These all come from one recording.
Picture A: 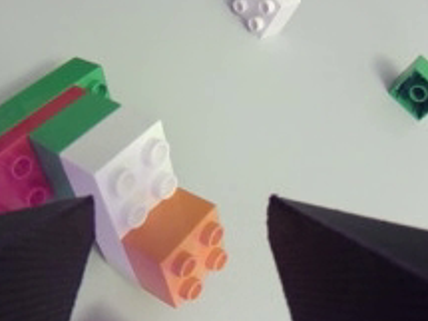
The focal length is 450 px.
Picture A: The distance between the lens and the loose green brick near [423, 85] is 11.2 in.
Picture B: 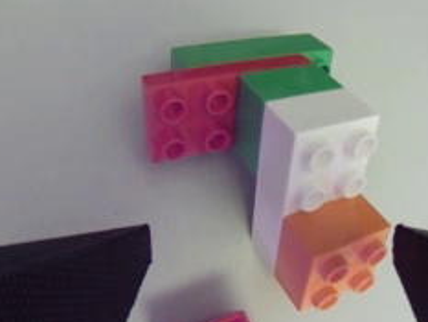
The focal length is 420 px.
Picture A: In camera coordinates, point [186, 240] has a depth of 6.0 in.
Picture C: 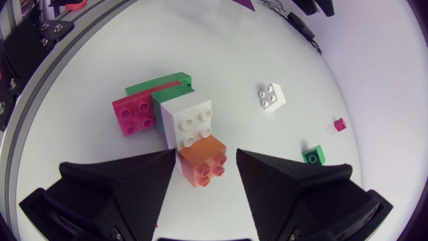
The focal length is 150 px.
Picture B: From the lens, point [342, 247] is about 4.8 in away.
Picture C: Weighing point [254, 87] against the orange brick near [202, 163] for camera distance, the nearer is the orange brick near [202, 163].
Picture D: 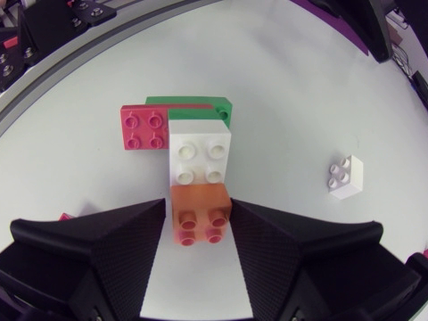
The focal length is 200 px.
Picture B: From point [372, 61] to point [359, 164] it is 4.2 in.
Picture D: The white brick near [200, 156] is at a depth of 5.1 in.
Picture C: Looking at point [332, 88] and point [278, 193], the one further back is point [332, 88].
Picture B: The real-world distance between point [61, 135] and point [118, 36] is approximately 2.1 in.
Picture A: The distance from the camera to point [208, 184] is 8.6 in.
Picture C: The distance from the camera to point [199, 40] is 9.4 in.
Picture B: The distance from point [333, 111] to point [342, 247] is 1.7 in.
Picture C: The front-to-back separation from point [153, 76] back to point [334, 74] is 17.0 in.
